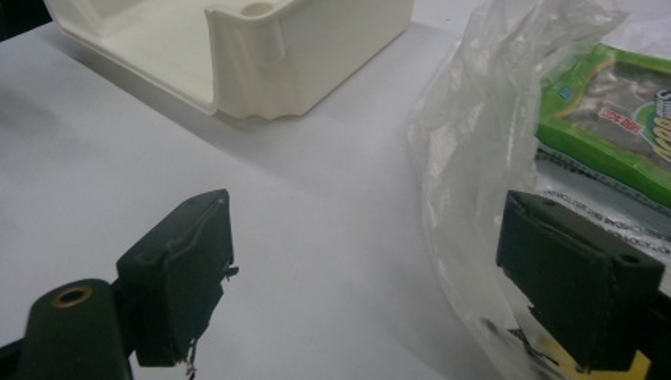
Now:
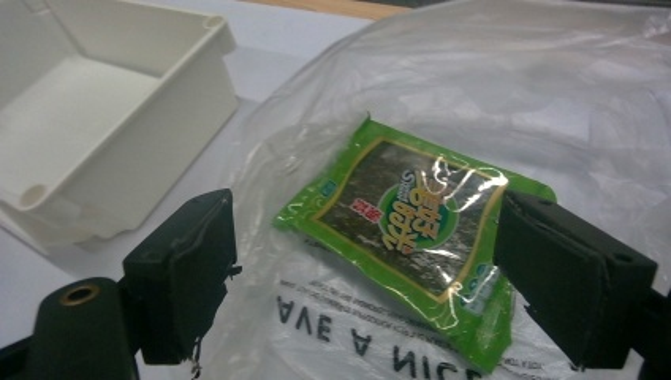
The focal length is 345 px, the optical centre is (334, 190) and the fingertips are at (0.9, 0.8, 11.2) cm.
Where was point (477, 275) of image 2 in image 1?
out of view
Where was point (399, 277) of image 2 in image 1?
out of view
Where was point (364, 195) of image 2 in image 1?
[613, 106]
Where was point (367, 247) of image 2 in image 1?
[641, 155]
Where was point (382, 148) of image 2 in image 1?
[621, 67]
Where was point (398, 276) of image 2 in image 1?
out of view
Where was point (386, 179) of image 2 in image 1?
[637, 96]
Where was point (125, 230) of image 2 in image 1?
[288, 115]
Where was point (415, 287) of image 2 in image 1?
out of view
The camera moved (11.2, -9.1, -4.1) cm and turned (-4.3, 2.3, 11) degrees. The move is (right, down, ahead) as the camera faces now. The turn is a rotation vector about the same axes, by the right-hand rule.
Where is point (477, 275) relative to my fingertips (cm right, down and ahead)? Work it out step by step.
In image 1: out of view, so can't triangulate
Depth by eye ≈ 18.7 cm
Right of the camera = (x − centre x) × depth / focal length = (477 − 334) × 18.7 / 345 = 7.8 cm
Down from the camera = (y − centre y) × depth / focal length = (275 − 190) × 18.7 / 345 = 4.6 cm
From the fingertips = (right, down, depth) − fingertips = (7.8, 4.6, 18.7) − (0.9, 0.8, 11.2) = (6.9, 3.8, 7.5) cm
Between the fingers? no
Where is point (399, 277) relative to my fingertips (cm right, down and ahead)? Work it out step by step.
In image 1: out of view, so can't triangulate
Depth by eye ≈ 19.6 cm
Right of the camera = (x − centre x) × depth / focal length = (399 − 334) × 19.6 / 345 = 3.7 cm
Down from the camera = (y − centre y) × depth / focal length = (277 − 190) × 19.6 / 345 = 4.9 cm
From the fingertips = (right, down, depth) − fingertips = (3.7, 4.9, 19.6) − (0.9, 0.8, 11.2) = (2.8, 4.1, 8.4) cm
Between the fingers? no
